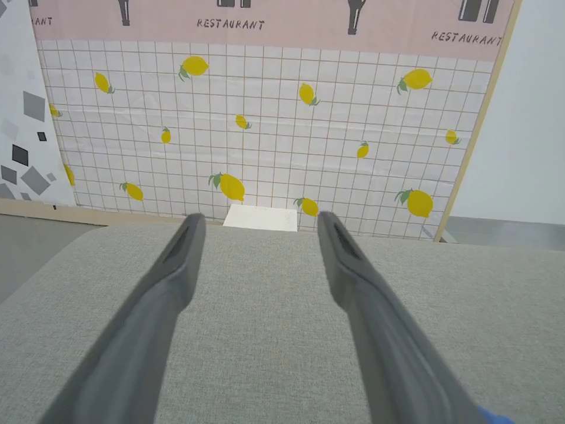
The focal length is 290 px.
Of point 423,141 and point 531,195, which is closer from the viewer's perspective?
point 423,141

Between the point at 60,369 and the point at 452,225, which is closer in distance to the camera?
the point at 60,369

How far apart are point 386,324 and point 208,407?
0.190 metres

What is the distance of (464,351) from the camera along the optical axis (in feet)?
0.860

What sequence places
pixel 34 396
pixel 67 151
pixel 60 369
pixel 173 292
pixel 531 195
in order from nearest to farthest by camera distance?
1. pixel 173 292
2. pixel 34 396
3. pixel 60 369
4. pixel 67 151
5. pixel 531 195

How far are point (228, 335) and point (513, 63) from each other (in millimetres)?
1160

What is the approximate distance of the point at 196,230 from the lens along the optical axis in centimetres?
9.3

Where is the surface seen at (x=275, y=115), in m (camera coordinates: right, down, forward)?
(-0.022, -0.276, 0.806)

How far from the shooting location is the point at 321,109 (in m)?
0.800

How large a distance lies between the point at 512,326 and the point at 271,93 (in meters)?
0.700

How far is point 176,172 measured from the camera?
0.889 m

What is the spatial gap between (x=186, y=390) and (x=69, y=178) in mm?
995

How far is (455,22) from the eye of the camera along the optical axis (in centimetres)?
70.5

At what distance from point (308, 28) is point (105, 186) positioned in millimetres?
801

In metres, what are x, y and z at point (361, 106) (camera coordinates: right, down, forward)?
(0.215, -0.291, 0.797)

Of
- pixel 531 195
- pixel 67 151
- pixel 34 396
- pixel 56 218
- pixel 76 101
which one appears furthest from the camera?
pixel 531 195

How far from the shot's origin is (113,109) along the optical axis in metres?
0.793

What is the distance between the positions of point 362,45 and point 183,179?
64.0cm

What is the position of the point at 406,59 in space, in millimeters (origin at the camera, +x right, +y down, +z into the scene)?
(317, -392, 743)

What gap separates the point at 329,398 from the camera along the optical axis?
214 millimetres

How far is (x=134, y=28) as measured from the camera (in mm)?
691

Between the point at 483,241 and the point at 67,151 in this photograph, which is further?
the point at 483,241

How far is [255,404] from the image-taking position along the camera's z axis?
205mm
